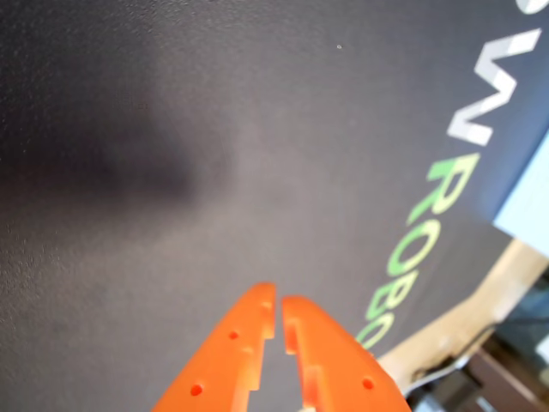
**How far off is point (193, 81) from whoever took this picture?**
I'd estimate 10.3 cm.

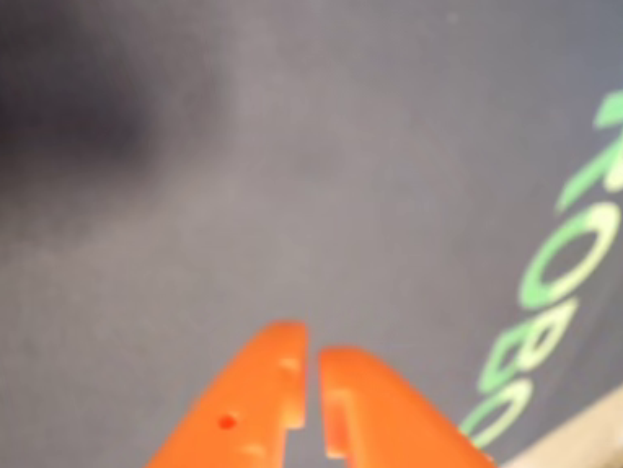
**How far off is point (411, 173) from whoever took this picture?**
I'd estimate 19.0 cm.

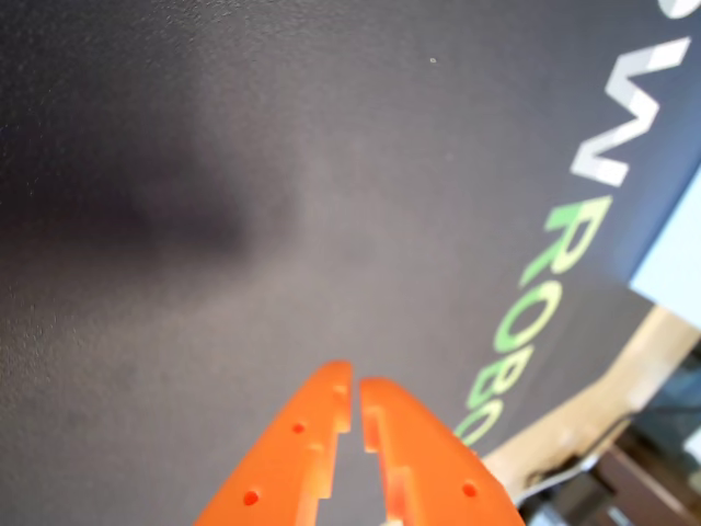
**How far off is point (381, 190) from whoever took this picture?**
I'd estimate 14.9 cm.

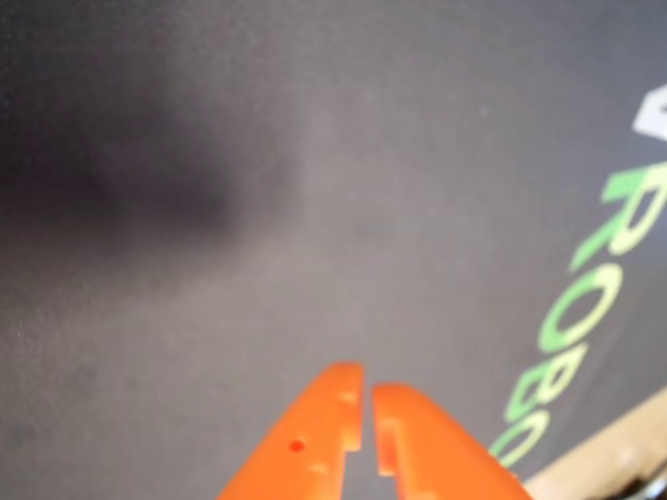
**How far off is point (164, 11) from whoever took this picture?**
I'd estimate 9.4 cm.

